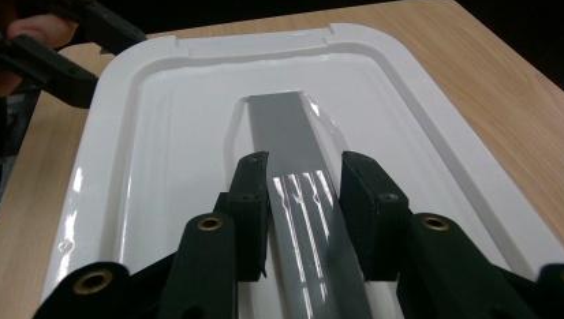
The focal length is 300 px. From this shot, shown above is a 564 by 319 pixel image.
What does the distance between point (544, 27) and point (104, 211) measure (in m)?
1.413

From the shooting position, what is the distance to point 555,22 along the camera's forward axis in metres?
0.993

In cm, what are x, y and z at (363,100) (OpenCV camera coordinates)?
(4.0, -2.9, 14.4)

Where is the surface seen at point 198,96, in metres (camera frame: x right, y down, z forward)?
(-0.042, -0.032, 0.149)

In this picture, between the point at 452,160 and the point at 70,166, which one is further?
the point at 70,166

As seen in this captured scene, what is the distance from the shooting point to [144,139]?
124mm

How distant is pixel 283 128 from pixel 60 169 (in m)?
0.276

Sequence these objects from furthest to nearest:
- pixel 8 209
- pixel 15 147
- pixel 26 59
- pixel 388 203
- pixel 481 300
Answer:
pixel 15 147 → pixel 8 209 → pixel 26 59 → pixel 388 203 → pixel 481 300

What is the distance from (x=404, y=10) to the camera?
1.478 ft

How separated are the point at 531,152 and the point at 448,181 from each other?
0.263 m

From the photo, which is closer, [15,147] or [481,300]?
[481,300]

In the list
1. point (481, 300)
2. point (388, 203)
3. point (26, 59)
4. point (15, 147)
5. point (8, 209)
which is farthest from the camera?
point (15, 147)

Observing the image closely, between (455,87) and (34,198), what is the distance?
1.481 feet

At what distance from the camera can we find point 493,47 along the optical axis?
395 millimetres

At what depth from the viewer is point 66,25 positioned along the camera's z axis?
185 mm

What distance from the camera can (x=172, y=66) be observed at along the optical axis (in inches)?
6.44

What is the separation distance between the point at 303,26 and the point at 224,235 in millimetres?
419

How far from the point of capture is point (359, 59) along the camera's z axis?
0.563ft

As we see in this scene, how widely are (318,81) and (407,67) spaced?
49mm

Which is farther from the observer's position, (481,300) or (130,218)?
(130,218)

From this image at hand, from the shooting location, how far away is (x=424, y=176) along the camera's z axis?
0.352ft

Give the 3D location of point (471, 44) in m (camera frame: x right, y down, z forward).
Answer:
(0.255, -0.156, 0.398)

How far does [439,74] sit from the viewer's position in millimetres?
360
